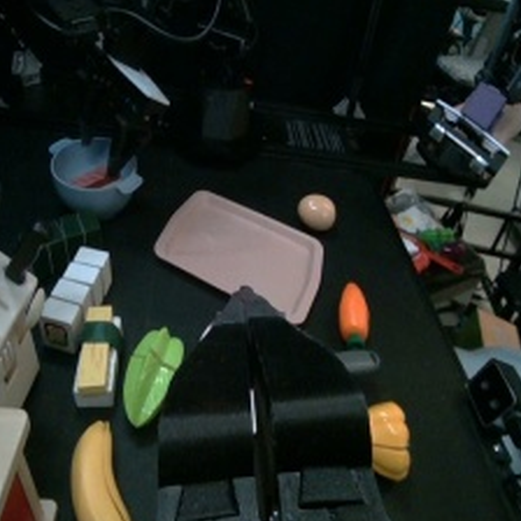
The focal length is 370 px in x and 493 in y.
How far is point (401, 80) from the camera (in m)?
0.848
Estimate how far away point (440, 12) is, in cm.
77.4
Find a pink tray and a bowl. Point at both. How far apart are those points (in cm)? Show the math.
Pink tray: pixel (229, 245), depth ~ 54.1 cm
Bowl: pixel (70, 159), depth ~ 57.1 cm
Difference across the image ~ 26.9 cm
Depth difference = 57.1 - 54.1 = 3.0 cm
Distance = sqrt(difference across the image**2 + depth difference**2) = sqrt(26.9**2 + 3.0**2) = 27.1 cm
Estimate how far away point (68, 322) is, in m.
0.369
